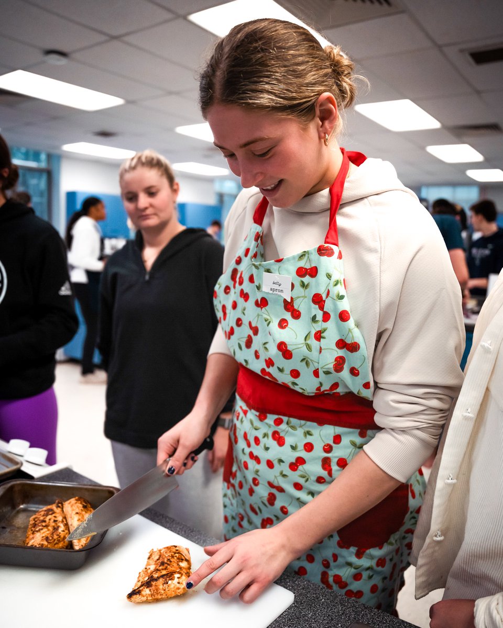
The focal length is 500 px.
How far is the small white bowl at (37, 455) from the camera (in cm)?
120.8
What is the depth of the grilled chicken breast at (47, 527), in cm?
83.4
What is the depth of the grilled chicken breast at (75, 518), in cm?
88.6
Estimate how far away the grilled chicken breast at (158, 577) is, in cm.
76.0
